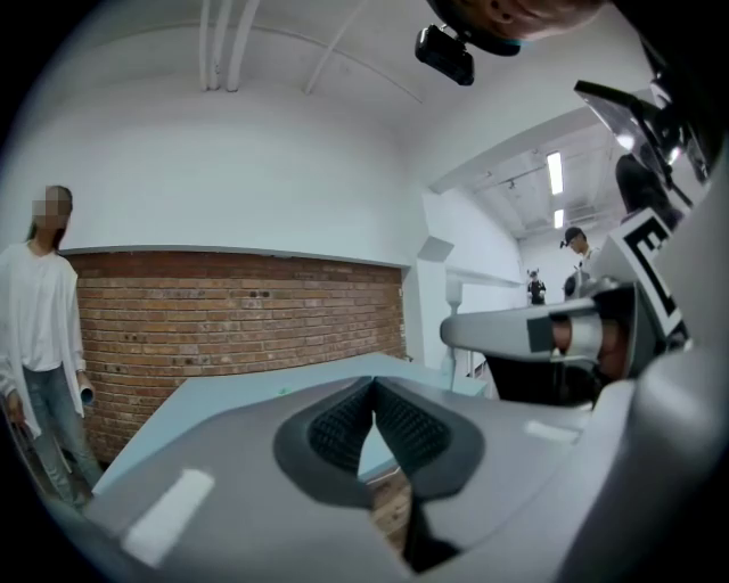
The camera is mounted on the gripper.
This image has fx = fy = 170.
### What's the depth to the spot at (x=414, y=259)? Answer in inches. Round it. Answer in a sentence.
In camera coordinates, the spot at (x=414, y=259) has a depth of 52 inches.

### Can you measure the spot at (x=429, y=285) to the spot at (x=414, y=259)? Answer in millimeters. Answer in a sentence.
The 3D distance between the spot at (x=429, y=285) and the spot at (x=414, y=259) comes to 254 millimeters.

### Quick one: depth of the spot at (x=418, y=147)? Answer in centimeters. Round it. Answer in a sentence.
Along the camera's viewing axis, the spot at (x=418, y=147) is 136 centimeters out.

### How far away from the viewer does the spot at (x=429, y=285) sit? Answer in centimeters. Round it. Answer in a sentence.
From where the picture was taken, the spot at (x=429, y=285) is about 136 centimeters away.

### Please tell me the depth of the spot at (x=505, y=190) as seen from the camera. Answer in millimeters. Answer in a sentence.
The spot at (x=505, y=190) appears at a camera distance of 2544 millimeters.

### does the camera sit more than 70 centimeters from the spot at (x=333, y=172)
yes

